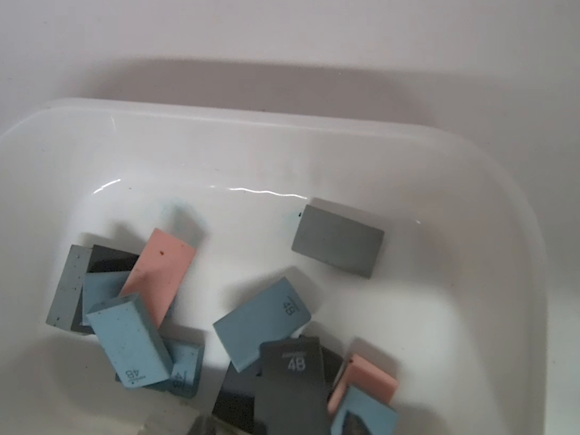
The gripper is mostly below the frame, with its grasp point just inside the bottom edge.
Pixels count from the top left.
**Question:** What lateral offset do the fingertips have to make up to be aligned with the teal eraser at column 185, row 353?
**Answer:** Left by 4.8 cm

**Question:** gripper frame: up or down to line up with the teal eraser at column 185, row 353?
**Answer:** Down

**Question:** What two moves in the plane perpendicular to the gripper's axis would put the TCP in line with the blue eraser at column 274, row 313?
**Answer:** Left by 0.1 cm / down by 2.9 cm

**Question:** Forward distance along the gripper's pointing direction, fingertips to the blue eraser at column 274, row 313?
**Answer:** 8.3 cm

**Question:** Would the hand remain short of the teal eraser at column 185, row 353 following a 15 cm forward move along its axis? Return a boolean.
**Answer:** False

